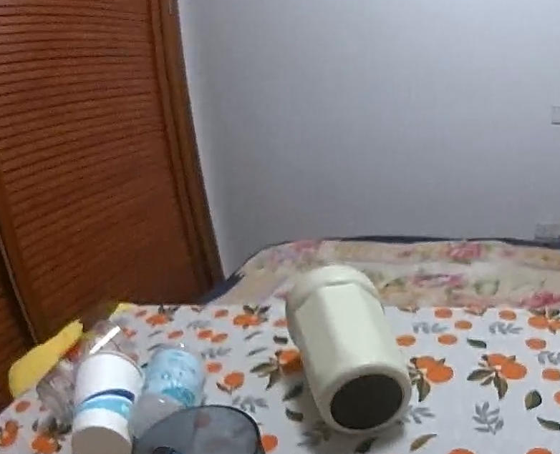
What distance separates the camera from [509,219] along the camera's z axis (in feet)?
6.67

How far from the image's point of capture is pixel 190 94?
2514 mm

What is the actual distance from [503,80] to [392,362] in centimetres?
202.8

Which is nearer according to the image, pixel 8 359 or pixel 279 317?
pixel 279 317

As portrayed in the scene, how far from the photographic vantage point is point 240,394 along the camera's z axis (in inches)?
14.93

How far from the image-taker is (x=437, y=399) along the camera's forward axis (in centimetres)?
31.7

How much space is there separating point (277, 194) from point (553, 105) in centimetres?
153.6

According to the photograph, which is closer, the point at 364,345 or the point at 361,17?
the point at 364,345

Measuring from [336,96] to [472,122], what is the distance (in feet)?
2.28

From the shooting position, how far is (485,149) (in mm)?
1988

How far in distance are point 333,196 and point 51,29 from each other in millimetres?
1712

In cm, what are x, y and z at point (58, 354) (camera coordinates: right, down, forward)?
(-40.9, 20.0, 70.1)

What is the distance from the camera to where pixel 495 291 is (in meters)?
1.04

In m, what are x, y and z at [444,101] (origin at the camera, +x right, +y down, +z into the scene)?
(0.764, -0.649, 2.005)

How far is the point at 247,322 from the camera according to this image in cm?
51.4

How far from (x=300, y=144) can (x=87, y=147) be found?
1.41 m

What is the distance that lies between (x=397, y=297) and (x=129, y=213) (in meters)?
0.79

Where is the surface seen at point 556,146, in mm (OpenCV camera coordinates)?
(1309, -463, 1838)

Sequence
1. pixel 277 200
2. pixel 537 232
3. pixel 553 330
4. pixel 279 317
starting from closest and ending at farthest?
pixel 553 330
pixel 279 317
pixel 537 232
pixel 277 200

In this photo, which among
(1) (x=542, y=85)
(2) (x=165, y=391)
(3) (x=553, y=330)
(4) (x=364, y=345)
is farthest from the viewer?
(1) (x=542, y=85)

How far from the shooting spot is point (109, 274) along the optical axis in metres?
1.15

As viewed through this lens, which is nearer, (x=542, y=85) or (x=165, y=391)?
(x=165, y=391)

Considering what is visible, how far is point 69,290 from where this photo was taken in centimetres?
100.3
